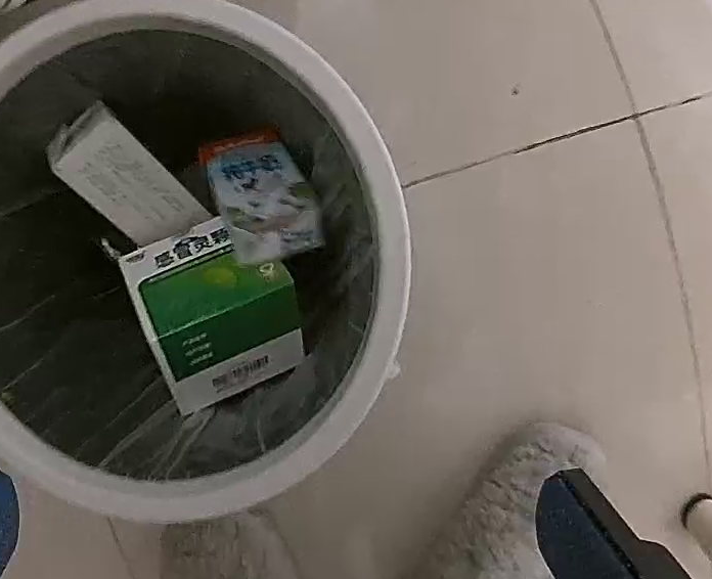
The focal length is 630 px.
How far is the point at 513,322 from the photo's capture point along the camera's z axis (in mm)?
524

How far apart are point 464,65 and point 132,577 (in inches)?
22.36

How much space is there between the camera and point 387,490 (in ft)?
1.781

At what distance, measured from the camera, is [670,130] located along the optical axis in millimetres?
499

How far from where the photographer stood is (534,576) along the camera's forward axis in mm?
499

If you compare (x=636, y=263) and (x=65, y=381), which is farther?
(x=636, y=263)

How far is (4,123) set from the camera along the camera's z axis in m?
0.283

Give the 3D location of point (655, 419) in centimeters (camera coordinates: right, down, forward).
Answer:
(28.1, 11.9, 53.2)

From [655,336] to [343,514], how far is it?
323mm

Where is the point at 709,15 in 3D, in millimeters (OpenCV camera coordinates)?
(339, -251, 484)

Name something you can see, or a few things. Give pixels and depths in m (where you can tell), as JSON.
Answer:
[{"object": "milk carton", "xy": [266, 198]}, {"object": "round white trash bin", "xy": [388, 212], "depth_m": 0.254}, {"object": "pale box", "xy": [122, 171]}]

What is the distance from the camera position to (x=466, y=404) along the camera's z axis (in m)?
0.533

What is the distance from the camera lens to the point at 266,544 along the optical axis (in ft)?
1.773

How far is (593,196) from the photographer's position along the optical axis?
509 millimetres

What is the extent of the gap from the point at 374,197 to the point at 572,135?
32.5cm

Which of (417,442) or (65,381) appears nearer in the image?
(65,381)

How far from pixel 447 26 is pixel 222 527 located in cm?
48.0
